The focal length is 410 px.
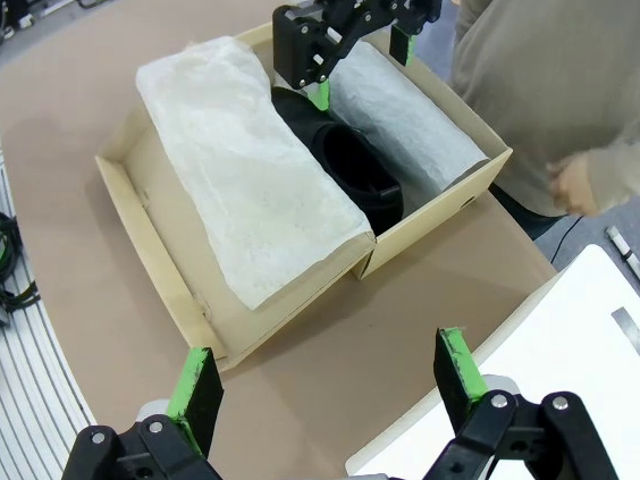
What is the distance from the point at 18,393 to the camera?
51.6cm

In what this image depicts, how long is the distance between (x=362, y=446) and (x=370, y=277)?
19.7 cm

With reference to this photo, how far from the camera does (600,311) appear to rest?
37.1 cm

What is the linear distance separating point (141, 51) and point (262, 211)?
453 millimetres

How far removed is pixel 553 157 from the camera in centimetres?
55.5

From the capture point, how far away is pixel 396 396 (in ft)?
1.413

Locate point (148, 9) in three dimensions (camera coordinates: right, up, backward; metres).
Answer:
(-0.349, 0.461, -0.685)

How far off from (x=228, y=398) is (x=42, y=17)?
287.7 cm

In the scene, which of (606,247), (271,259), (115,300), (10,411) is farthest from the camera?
(606,247)

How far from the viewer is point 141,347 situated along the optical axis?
0.438 m

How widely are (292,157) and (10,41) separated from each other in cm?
277.8

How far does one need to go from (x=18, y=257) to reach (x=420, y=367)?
701 millimetres

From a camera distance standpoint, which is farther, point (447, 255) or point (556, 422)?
point (447, 255)

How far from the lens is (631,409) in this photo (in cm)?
32.9

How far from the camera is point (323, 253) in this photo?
38.8 centimetres

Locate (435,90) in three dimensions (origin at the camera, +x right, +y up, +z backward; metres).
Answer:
(0.148, 0.194, -0.493)

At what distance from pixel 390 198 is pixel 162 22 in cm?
57.3

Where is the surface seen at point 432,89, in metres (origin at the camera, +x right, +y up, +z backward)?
(0.145, 0.195, -0.494)

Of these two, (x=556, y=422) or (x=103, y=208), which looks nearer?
(x=556, y=422)

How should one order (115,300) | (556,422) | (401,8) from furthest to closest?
(115,300)
(401,8)
(556,422)

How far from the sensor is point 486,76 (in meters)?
0.557

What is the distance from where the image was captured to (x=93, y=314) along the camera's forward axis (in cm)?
44.9

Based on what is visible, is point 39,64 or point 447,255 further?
point 39,64
